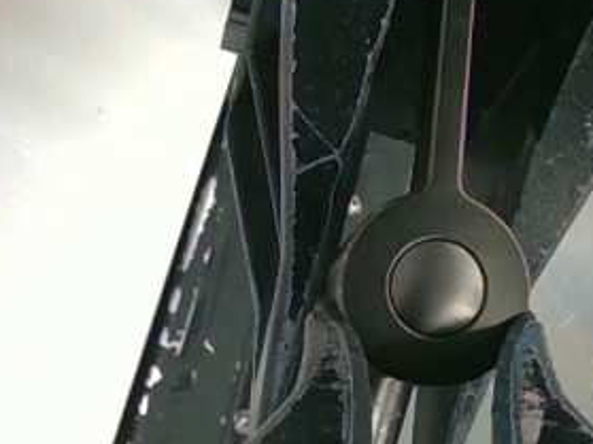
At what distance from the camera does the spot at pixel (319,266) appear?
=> Estimated at 15.9 centimetres.
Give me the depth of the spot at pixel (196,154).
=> The spot at pixel (196,154) sits about 43.4 centimetres away.
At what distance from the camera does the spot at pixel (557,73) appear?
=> Its depth is about 15.4 centimetres.
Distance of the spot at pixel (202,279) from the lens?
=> 42.0 centimetres from the camera.
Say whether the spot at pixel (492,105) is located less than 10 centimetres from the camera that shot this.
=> no
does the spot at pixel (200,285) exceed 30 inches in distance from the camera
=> no
